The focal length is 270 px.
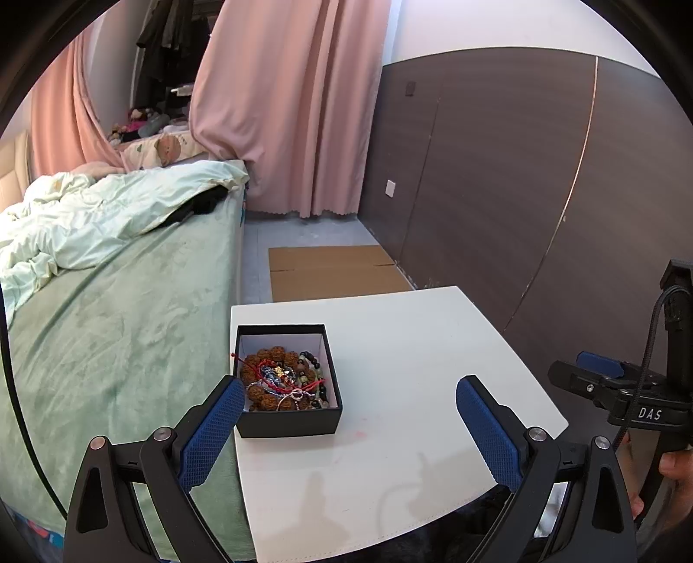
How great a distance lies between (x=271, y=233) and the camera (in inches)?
62.32

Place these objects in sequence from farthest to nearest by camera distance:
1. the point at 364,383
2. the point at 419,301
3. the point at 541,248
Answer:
the point at 541,248 → the point at 419,301 → the point at 364,383

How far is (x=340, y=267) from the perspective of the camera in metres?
1.37

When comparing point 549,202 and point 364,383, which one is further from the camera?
point 549,202

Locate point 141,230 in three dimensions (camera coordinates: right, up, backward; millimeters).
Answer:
(-546, 186, -531)

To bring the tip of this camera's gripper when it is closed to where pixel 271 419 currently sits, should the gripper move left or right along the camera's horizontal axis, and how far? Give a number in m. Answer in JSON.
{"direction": "left", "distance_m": 0.071}

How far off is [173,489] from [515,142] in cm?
99.5

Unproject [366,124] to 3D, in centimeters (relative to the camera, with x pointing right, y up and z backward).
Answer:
(11.2, 113.5, -143.9)

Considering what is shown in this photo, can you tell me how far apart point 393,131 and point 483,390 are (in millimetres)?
1582

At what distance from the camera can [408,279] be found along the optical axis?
136.3 centimetres

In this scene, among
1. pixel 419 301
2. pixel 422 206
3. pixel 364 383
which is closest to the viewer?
pixel 364 383

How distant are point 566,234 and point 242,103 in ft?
5.32

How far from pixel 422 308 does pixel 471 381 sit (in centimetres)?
37.5

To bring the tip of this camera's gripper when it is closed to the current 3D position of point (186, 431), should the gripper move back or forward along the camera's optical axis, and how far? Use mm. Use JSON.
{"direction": "back", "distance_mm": 64}

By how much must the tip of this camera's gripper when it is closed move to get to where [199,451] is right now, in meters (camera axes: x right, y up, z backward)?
(-0.047, -0.013, 0.066)

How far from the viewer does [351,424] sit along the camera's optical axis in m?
0.28

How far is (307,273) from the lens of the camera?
1295 millimetres

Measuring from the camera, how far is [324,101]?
4.142 feet

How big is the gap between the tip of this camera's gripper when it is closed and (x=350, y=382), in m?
0.21

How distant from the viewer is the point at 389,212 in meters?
1.48

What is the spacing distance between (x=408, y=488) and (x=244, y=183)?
1.46m

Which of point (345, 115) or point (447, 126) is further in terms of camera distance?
point (345, 115)

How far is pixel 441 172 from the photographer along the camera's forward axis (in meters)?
1.01

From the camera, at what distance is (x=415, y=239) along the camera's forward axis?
4.142 feet

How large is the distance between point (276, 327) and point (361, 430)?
15.4 cm

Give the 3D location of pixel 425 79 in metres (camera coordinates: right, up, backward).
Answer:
(0.380, 1.095, -0.942)

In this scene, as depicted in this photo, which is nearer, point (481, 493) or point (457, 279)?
point (481, 493)
